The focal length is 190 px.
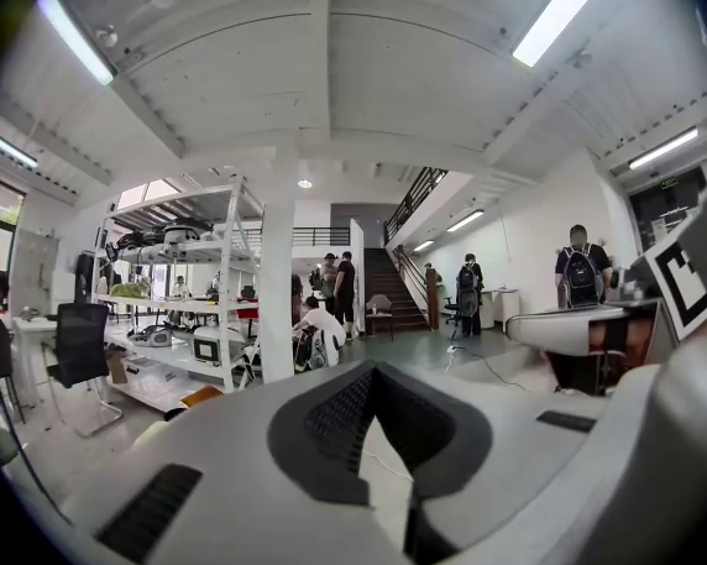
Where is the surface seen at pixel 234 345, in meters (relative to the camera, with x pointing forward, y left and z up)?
(1.146, 0.818, -0.439)

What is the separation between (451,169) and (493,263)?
83.98 inches

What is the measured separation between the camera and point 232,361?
3.603 ft

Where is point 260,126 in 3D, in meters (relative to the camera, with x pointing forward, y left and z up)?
(1.405, 0.958, 1.528)

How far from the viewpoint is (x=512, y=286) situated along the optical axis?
2535mm

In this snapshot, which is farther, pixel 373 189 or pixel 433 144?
pixel 373 189

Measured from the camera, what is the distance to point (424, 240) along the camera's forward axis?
4.842 m

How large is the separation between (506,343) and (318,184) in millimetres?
7154

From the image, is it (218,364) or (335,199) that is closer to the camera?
(218,364)

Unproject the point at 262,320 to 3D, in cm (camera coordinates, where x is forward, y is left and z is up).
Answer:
(140.1, 72.0, -30.8)

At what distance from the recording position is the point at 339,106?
1262 mm

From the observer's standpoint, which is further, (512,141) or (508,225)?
(508,225)

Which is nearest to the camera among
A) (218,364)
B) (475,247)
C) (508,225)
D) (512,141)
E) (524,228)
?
(218,364)

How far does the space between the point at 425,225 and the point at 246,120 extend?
3736mm

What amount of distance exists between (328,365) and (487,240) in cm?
354.7

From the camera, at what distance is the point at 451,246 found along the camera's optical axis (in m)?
4.270

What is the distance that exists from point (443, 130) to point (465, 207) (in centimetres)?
215.7

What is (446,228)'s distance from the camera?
162.81 inches

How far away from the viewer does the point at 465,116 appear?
3.956 ft

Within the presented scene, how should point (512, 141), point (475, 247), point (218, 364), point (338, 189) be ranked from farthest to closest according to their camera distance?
1. point (338, 189)
2. point (475, 247)
3. point (512, 141)
4. point (218, 364)

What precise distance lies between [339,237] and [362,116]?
5329 millimetres

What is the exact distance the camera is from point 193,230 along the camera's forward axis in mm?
1076

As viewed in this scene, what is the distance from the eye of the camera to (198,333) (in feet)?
3.433
